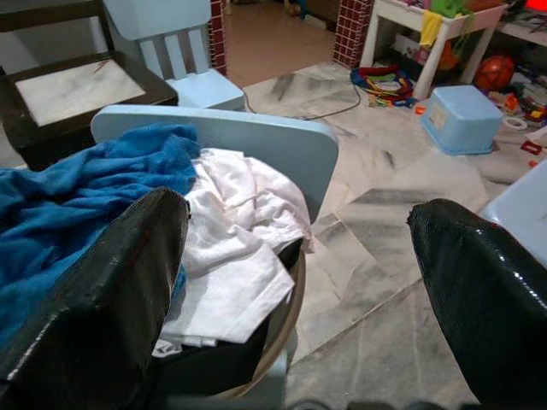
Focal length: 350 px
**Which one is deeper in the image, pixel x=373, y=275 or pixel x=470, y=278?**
pixel x=373, y=275

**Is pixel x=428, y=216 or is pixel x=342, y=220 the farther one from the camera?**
pixel x=342, y=220

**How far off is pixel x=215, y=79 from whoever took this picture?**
132.9 cm

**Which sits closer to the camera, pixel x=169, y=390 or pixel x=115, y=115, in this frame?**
pixel x=169, y=390

